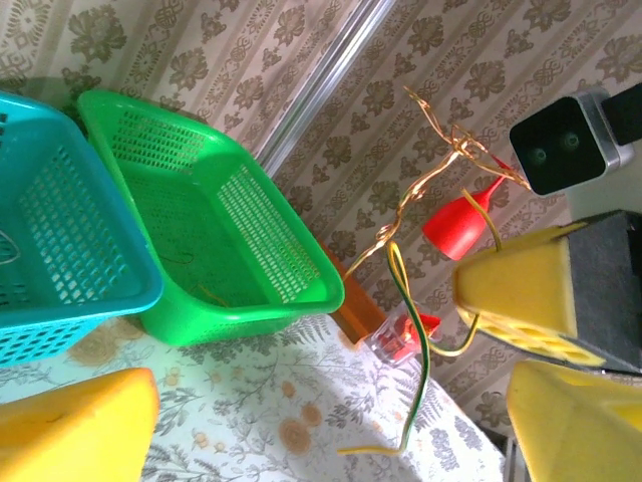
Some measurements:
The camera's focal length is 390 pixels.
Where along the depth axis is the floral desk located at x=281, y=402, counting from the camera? 17.1 in
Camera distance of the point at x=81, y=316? 9.6 in
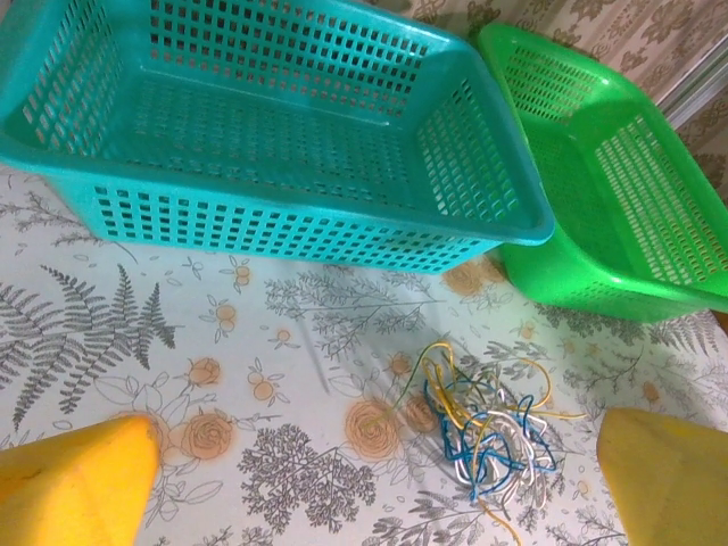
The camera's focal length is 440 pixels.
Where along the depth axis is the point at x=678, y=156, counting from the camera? 20.3 in
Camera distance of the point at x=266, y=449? 10.6 in
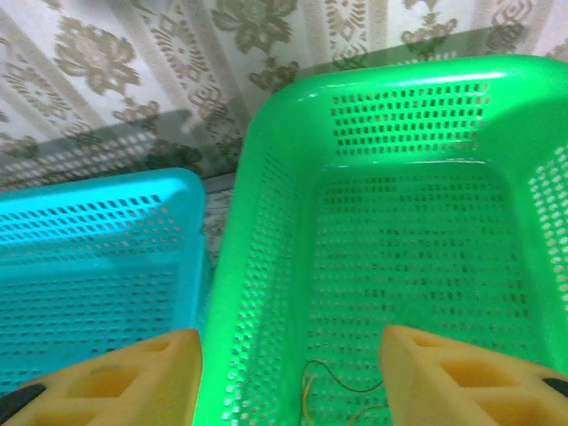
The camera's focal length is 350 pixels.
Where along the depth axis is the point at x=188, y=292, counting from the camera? 8.7 in
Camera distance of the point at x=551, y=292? 10.1 in
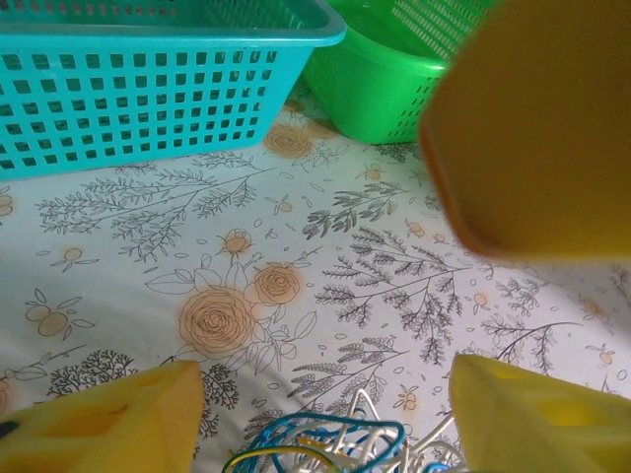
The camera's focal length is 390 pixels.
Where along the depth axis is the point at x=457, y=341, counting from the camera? 9.2 in
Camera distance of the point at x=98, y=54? 7.3 in
